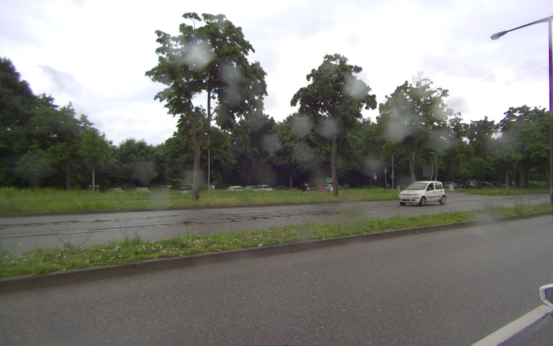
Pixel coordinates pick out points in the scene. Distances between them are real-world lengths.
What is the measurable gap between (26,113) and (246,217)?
34751 mm

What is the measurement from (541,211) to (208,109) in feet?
60.2

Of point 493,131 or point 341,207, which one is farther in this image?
point 493,131

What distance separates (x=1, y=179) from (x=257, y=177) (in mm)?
31670

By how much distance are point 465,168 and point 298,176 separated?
3006cm

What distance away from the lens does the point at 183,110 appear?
61.6ft

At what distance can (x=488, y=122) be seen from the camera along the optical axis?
185 ft

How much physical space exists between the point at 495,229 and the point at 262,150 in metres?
38.6

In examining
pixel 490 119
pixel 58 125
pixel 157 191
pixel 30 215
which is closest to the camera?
pixel 30 215

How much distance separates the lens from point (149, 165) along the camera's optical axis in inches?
1474

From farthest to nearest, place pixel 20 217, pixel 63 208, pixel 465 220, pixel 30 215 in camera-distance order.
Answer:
pixel 63 208
pixel 30 215
pixel 20 217
pixel 465 220

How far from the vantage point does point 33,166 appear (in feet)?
90.0

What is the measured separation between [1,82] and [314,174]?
45920mm

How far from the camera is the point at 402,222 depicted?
8.02m

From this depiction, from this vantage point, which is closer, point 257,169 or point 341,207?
point 341,207

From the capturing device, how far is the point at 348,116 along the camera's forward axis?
66.6ft

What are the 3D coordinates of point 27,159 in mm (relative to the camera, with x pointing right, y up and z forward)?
(-24593, 1479, 27747)

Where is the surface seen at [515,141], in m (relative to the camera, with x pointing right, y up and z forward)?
(38.49, 5.22, 46.03)

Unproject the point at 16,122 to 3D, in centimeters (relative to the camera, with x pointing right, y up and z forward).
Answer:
(-2850, 554, 3087)

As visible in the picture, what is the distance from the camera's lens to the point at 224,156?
37657mm

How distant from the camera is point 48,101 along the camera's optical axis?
1352 inches

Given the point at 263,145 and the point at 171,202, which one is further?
the point at 263,145

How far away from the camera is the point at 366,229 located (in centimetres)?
703
